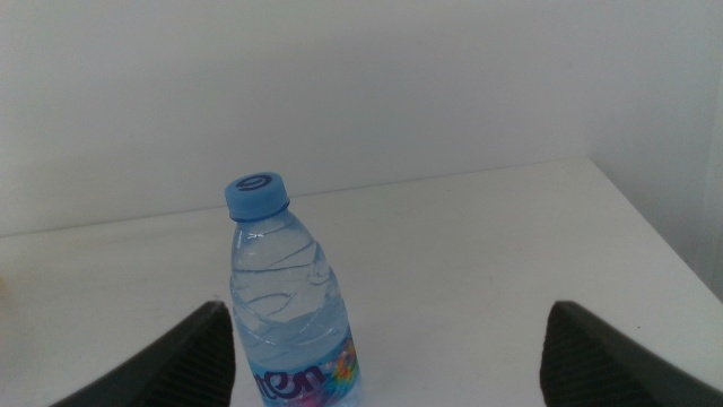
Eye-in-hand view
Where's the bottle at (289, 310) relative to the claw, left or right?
Left
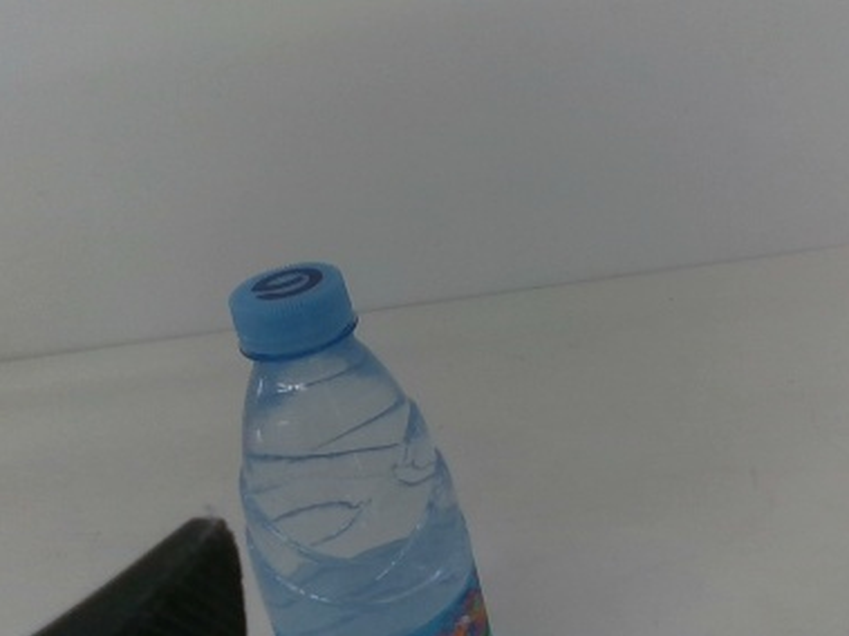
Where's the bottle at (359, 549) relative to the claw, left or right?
Left
